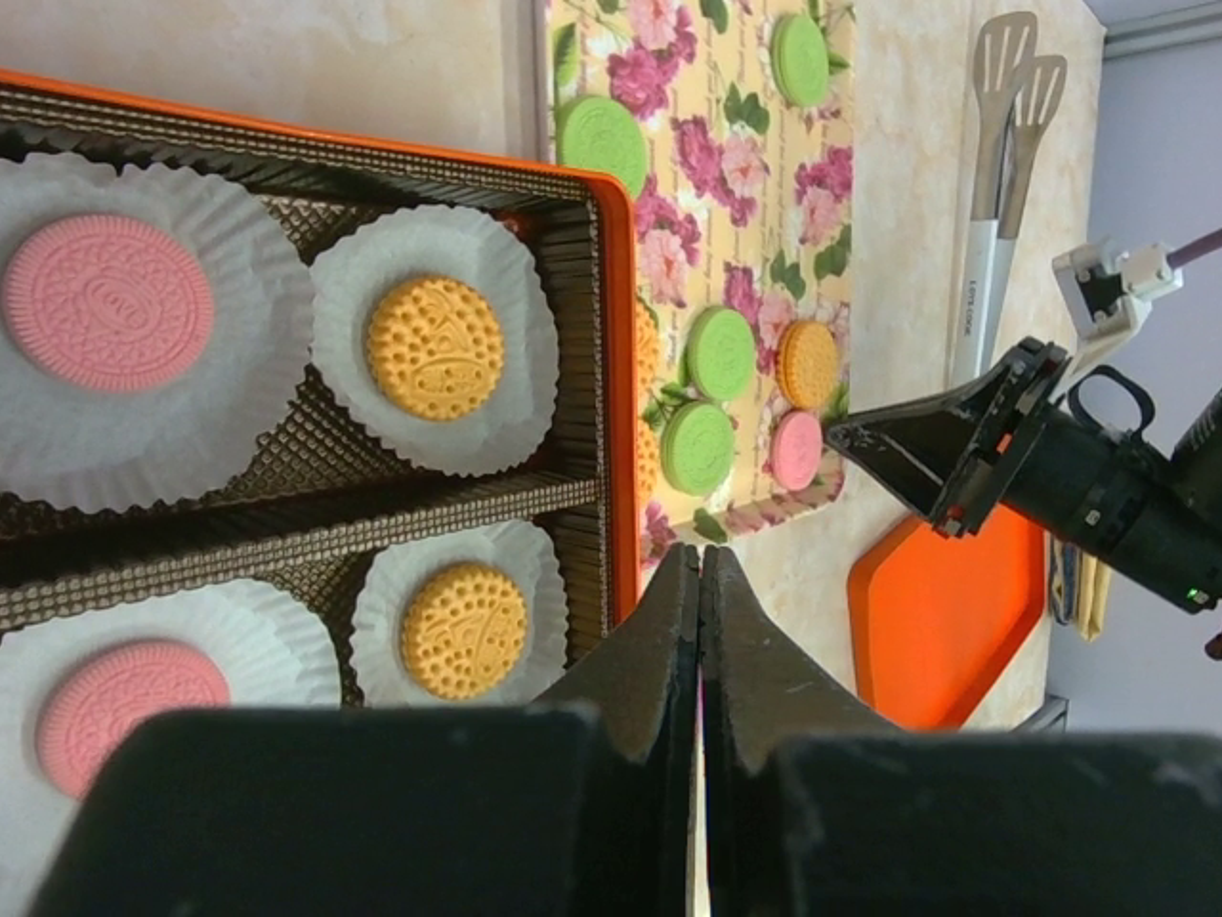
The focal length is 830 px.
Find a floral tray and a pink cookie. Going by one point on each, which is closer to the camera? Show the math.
Floral tray: pixel (745, 191), depth ≈ 40.9 cm
Pink cookie: pixel (105, 287), depth ≈ 20.4 cm
Compare the depths: 20.4 < 40.9
Closer to the camera: pink cookie
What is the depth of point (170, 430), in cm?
22.2
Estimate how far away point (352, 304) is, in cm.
25.8
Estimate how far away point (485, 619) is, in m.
0.300
